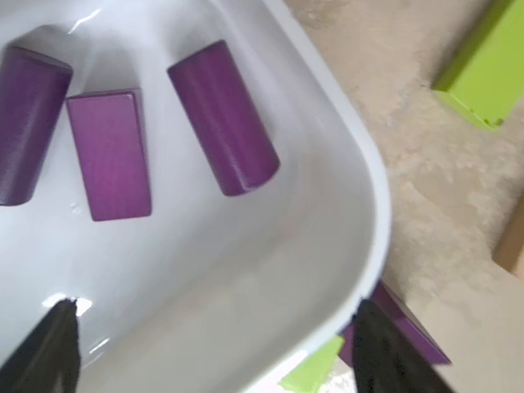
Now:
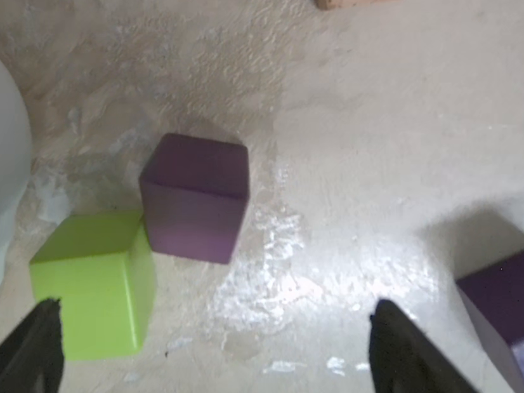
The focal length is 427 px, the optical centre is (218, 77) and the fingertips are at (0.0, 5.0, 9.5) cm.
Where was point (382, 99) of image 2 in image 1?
[492, 331]
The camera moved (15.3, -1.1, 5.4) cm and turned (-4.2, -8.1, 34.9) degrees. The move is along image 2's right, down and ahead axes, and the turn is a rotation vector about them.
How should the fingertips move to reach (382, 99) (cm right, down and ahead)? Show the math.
Same point in image 1: (492, 331)
Lens distortion: small
Corrected for the turn = (492, 331) rotated by (4.2, 8.1, -34.9) degrees = (677, 84)
Shift in x = 677 - 382 = 295 px
Pixels from centre = 677 - 218 = 459 px
Depth = (focal length · move right - pixels from centre · move ahead) / shift = (427 · 15.3 - 459 · 5.4) / 295 = (6533.1 - 2478.6) / 295 = 4054.5 / 295 = 13.7 cm
Right of the camera = (x - centre x) · depth / focal length = (382 - 218) · 13.7 / 427 = 5.3 cm
Down from the camera = (y - centre y) · depth / focal length = (99 - 77) · 13.7 / 427 = 0.7 cm
Offset = (right, down, depth) - fingertips = (5.3, 0.7, 13.7) - (0.0, 5.0, 9.5) = (5.3, -4.3, 4.2) cm
Between the fingers? no
